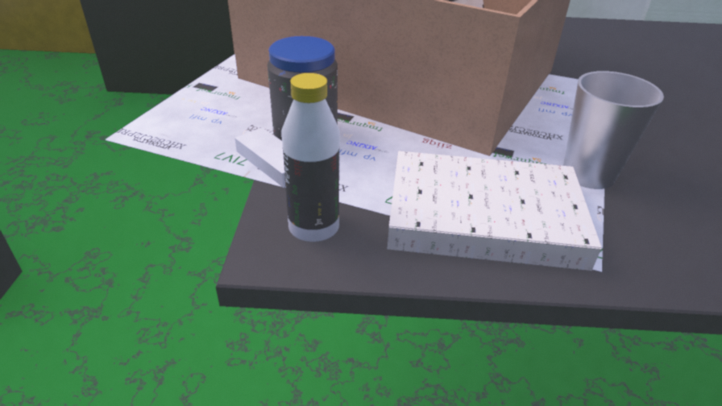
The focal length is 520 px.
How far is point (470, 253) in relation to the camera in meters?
0.494

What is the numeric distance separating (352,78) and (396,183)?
207 millimetres

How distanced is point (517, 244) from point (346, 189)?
19.5 cm

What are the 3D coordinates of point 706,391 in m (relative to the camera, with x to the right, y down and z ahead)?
(0.953, 0.521, 1.437)

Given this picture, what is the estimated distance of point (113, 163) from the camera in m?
2.224

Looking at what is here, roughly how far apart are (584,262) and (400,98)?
0.991 feet

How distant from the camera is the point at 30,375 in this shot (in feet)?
4.647

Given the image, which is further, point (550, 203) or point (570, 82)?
point (570, 82)

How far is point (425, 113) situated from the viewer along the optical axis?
0.654 m

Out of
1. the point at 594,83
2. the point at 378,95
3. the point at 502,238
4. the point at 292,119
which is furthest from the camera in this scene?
the point at 378,95

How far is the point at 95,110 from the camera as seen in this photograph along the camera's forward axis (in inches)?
101.41

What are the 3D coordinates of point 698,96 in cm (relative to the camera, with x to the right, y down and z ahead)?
(51.1, -16.2, 78.9)

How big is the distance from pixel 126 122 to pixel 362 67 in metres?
2.156

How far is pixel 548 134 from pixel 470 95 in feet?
0.476

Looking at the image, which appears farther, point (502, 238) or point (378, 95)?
point (378, 95)

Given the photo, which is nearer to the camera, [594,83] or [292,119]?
[292,119]

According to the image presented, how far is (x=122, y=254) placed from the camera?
1.794 meters

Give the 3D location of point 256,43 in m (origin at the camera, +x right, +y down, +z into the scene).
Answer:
(-0.147, -0.226, 0.735)

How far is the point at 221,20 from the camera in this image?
2.474 m

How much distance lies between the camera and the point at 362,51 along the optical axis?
653 millimetres

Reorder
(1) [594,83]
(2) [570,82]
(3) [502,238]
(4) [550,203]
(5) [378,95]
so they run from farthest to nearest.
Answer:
(2) [570,82], (5) [378,95], (1) [594,83], (4) [550,203], (3) [502,238]

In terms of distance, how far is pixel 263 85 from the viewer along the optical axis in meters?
0.772

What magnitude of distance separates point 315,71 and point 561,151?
1.055ft
